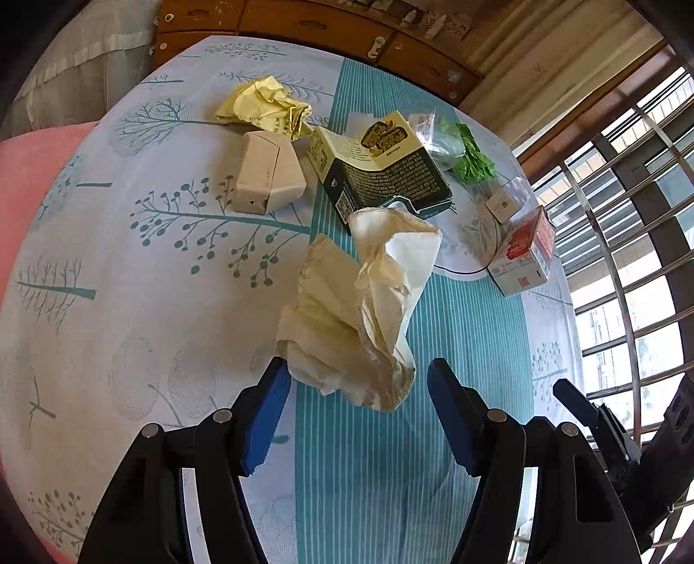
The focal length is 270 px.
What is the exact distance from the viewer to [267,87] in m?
0.151

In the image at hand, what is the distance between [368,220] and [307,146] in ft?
0.441

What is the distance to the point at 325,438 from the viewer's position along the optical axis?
129 mm

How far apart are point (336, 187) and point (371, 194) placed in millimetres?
24

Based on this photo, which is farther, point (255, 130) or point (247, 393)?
point (255, 130)

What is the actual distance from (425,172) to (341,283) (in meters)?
0.126

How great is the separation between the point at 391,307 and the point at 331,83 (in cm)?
32.5

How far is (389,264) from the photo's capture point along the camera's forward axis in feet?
0.331

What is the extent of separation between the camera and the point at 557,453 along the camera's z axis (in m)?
0.056

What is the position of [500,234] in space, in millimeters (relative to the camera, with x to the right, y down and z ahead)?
(168, -74, 276)

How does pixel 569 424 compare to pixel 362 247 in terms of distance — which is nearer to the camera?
pixel 569 424

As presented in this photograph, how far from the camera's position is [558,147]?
57.2cm

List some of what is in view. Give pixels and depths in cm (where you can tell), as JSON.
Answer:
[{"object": "beige box", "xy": [267, 171], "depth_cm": 14.6}, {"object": "crumpled cream paper bag", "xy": [359, 312], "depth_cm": 9.8}, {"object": "clear plastic wrapper", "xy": [433, 129]}, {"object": "dark green carton", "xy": [382, 169], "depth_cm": 19.1}]

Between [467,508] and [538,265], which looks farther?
[538,265]

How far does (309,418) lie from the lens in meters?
0.130

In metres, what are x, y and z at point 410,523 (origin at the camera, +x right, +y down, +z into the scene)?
(0.034, 0.147, 0.125)

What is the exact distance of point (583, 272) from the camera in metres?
0.552

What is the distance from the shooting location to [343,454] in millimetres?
129
